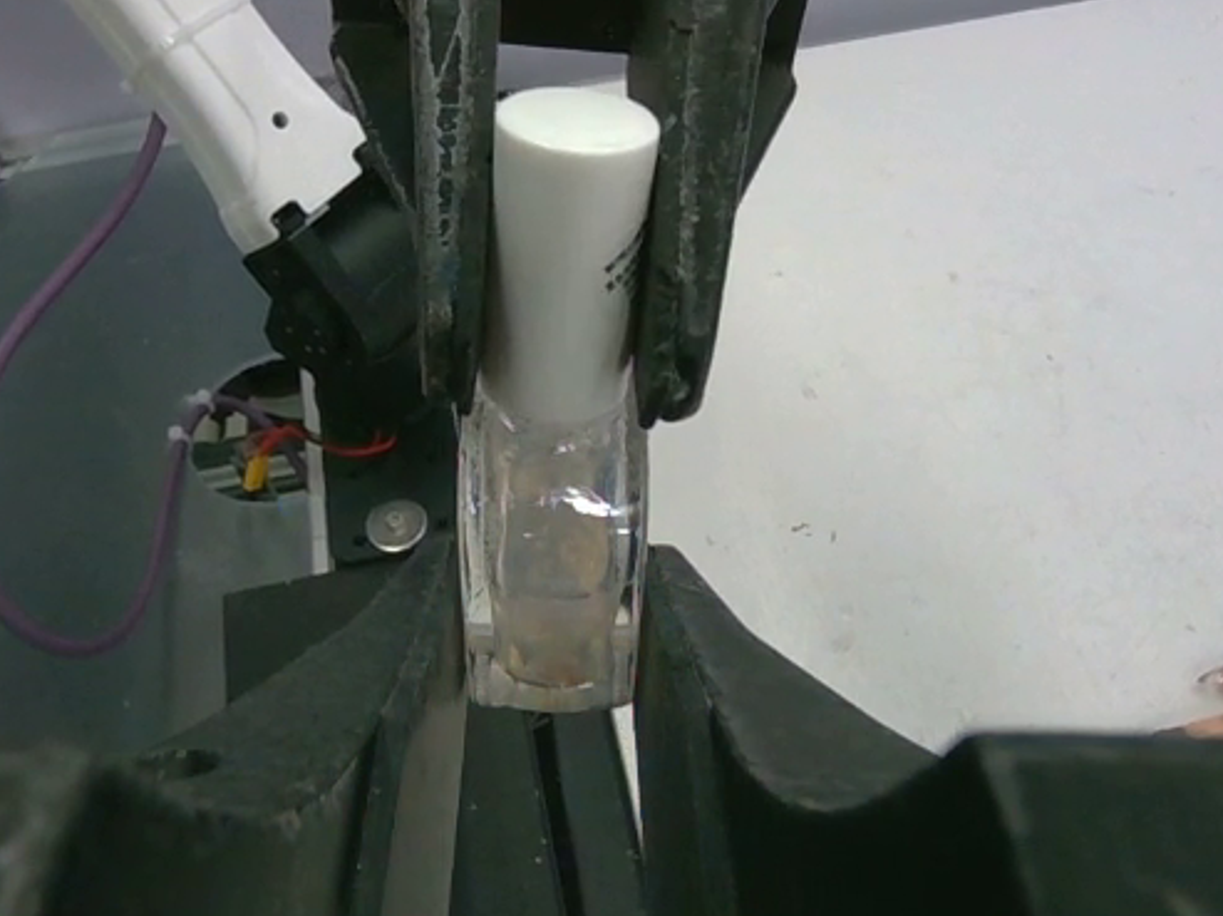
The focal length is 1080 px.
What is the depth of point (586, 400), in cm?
10.7
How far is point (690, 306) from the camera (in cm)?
10.0
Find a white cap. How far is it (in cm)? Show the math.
Location: (571, 209)
Edges: (565, 421), (578, 88)
Apparent size = √((578 − 565)² + (421 − 88)²) = 333 px
Physical size ≈ 3.2 cm
Depth = focal length × physical size / apparent size = 1080 × 3.2 / 333 = 10.4 cm
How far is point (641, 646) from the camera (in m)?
0.122
